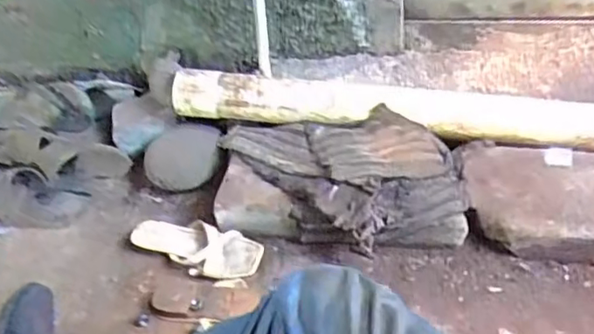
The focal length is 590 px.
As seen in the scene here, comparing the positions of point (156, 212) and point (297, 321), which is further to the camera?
point (156, 212)

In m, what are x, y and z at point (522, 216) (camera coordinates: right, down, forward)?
(0.343, 0.075, 0.896)

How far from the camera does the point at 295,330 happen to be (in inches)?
21.11

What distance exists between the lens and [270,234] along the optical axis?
1.014m

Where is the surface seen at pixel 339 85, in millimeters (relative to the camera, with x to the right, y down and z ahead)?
(81, -156, 1127)

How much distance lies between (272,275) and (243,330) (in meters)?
0.341

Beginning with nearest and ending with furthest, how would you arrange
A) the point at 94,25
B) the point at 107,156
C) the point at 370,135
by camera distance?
the point at 370,135 < the point at 107,156 < the point at 94,25

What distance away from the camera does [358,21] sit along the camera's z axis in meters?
1.186

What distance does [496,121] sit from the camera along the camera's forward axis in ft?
3.362

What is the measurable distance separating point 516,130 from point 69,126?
919 mm

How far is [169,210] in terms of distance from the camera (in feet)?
3.654

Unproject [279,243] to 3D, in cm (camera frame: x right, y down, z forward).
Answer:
(-2.9, 13.0, 100.7)

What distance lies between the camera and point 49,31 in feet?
4.361

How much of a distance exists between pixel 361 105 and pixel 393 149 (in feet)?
0.368

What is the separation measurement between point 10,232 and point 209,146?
0.399 m

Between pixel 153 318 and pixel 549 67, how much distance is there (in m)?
0.844

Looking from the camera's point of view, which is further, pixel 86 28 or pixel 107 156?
pixel 86 28

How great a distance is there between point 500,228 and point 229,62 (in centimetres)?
67.1

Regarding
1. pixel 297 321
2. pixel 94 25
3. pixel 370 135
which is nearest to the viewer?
pixel 297 321

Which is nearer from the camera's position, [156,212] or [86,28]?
[156,212]

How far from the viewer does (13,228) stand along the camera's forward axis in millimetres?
1101

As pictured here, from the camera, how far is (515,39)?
116.4cm

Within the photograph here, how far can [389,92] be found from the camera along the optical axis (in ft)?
3.553
